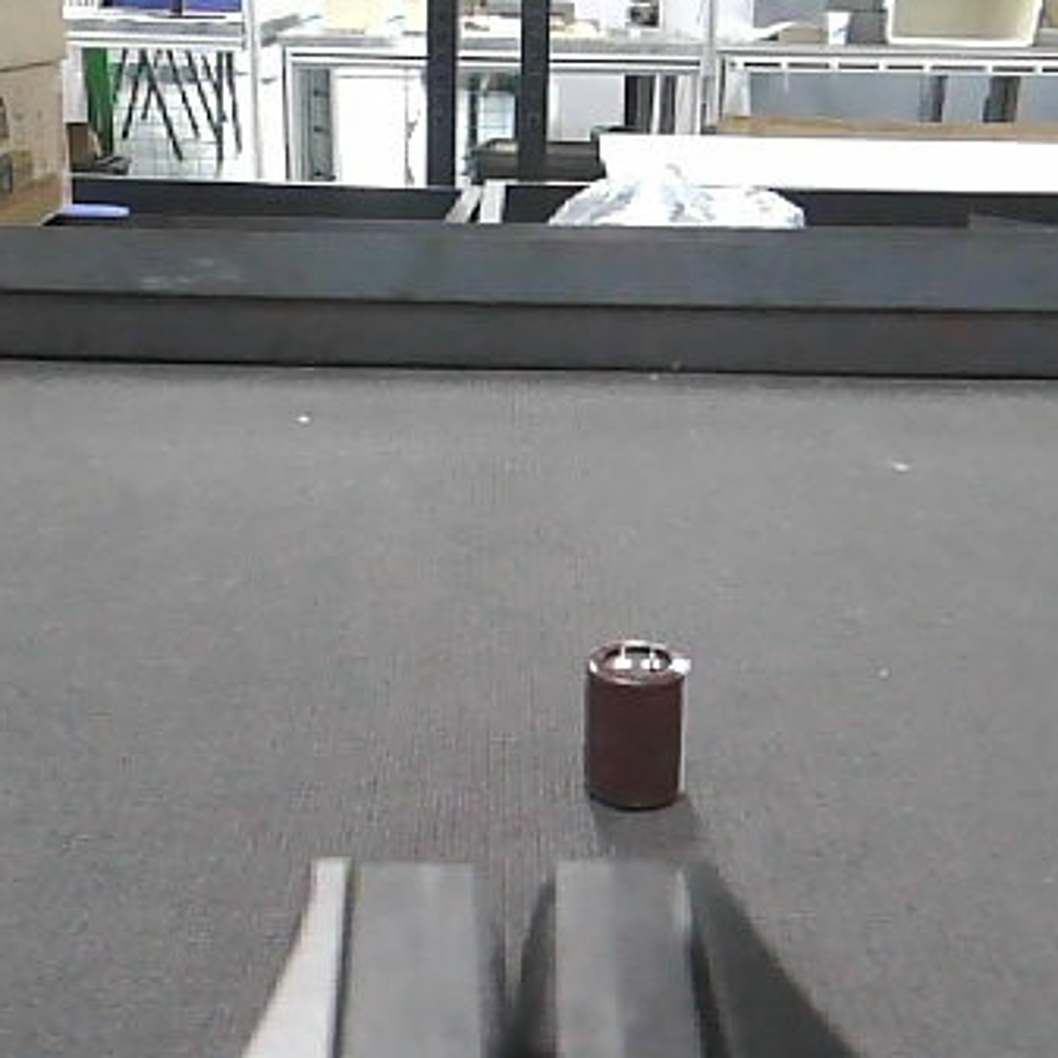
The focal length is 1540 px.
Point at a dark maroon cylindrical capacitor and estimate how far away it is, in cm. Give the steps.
Pixel: (629, 676)
Edges: (630, 808), (639, 642)
Size in pixels = sqrt((639 - 630)^2 + (808 - 642)^2) = 166 px
Physical size ≈ 4.8 cm
Depth = focal length * physical size / size in pixels = 1540 * 4.8 / 166 = 44.5 cm
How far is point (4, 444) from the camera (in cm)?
76.9
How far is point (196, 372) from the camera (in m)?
0.897
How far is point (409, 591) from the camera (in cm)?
60.3
